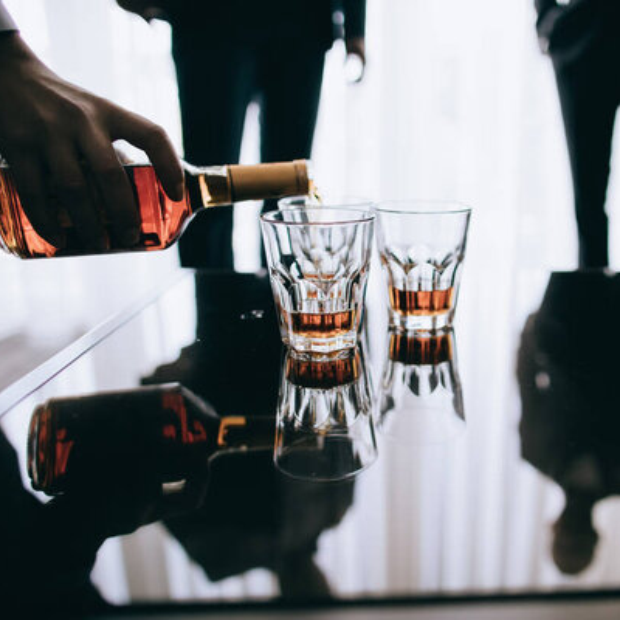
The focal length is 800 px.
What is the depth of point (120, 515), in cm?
39.7
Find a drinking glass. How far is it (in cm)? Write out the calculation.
Position in the image: (318, 273)
Opposite edges: (316, 208), (320, 352)
Apparent span = √((320 - 316)² + (352 - 208)²) = 144 px
Real span ≈ 10.4 cm
Depth = focal length × real span / apparent span = 800 × 10.4 / 144 = 57.8 cm
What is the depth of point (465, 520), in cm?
39.5
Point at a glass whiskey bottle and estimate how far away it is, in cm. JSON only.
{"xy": [146, 197], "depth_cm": 65.0}
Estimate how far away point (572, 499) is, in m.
0.404
